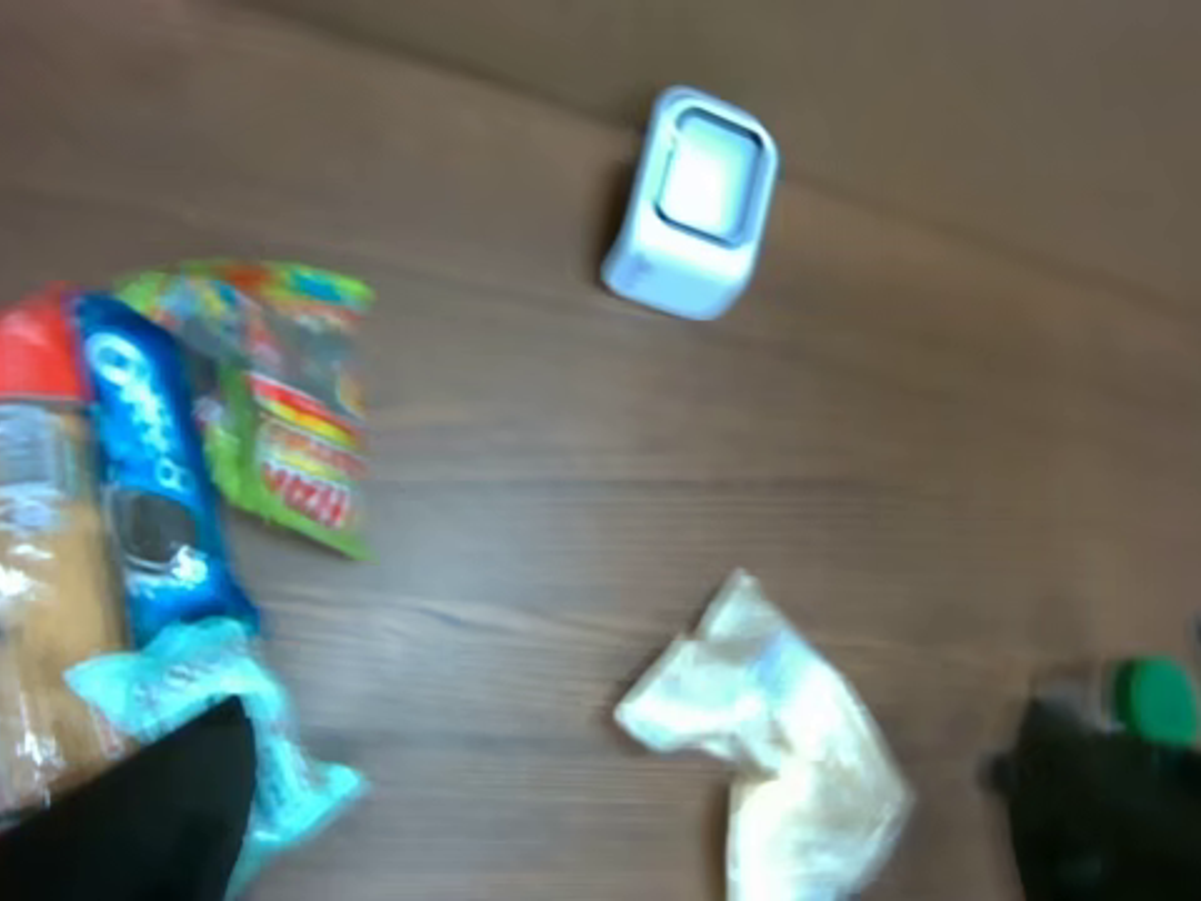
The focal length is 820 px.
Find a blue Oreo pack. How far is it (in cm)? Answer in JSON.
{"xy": [161, 514], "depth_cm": 39.3}
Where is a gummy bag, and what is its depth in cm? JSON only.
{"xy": [266, 316], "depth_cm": 41.3}
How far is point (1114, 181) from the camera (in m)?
0.67
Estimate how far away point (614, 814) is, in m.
0.47
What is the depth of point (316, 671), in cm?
43.3
